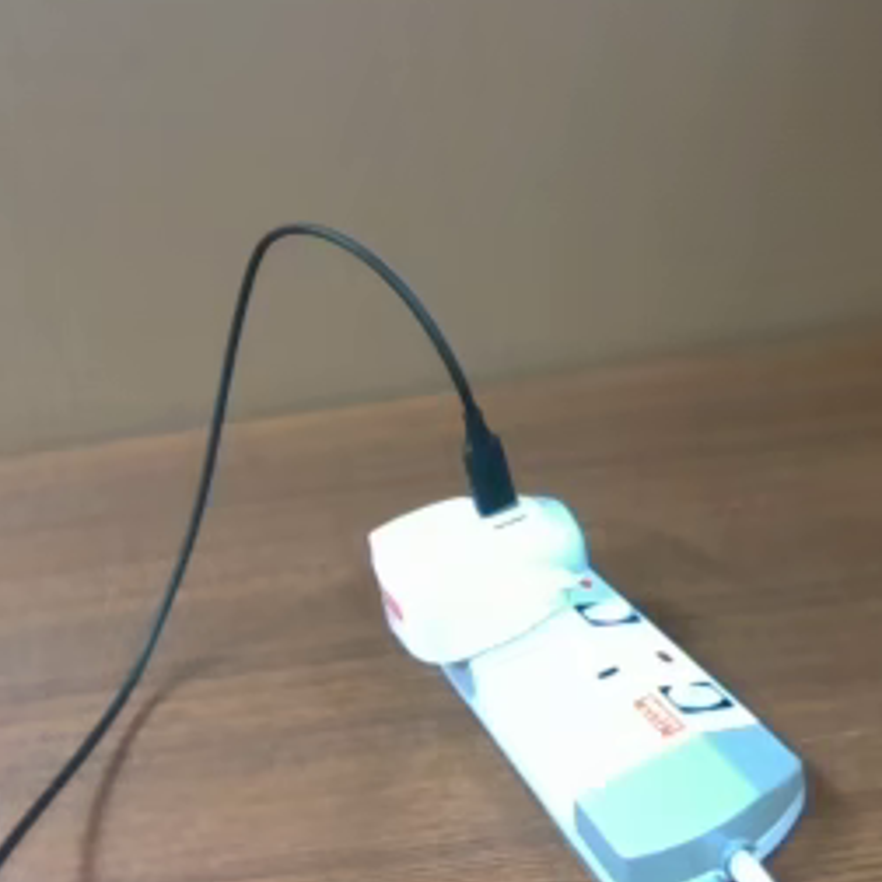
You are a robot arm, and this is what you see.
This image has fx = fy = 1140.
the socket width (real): 65 mm
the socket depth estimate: 337 mm
